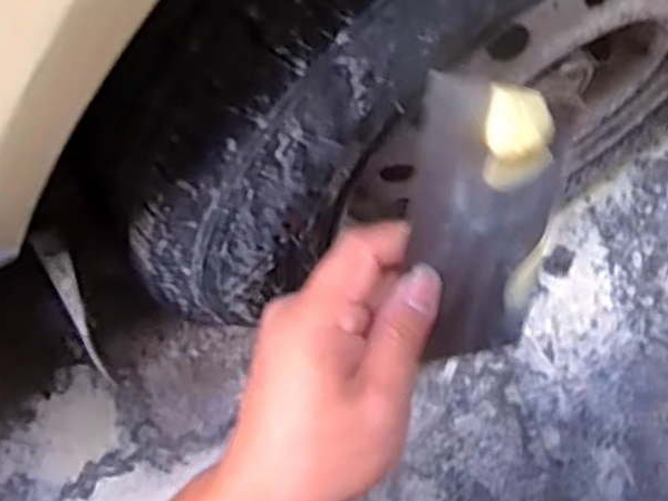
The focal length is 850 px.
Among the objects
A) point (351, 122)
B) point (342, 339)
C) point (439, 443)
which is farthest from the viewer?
point (439, 443)

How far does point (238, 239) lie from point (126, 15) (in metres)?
0.21

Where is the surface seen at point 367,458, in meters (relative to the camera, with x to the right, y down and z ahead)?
(0.014, 0.078, 0.327)

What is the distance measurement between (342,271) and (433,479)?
54.5 cm

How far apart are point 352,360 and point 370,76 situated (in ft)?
0.45

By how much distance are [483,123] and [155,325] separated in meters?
0.63

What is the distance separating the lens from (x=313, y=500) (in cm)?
32.6

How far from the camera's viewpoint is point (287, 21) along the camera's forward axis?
36.3 cm

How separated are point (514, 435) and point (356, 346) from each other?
54.8cm

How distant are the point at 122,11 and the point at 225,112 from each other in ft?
0.39

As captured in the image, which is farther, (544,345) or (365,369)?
(544,345)

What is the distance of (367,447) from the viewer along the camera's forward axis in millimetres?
326

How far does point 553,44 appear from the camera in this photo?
1.637 feet

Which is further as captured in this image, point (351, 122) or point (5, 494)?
point (5, 494)

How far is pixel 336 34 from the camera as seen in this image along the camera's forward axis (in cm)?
36.6

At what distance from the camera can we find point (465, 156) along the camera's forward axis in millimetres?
328

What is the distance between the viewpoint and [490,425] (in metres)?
0.83

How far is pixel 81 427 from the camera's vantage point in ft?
2.91

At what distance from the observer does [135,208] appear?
0.47 meters

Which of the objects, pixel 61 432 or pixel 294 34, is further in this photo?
pixel 61 432

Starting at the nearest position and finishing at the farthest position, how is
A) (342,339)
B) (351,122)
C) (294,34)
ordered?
(342,339), (294,34), (351,122)

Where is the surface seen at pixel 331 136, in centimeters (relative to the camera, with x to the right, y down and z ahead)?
(0.0, -5.6, 42.1)

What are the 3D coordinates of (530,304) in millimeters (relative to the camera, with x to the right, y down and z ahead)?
(204, 56, 862)
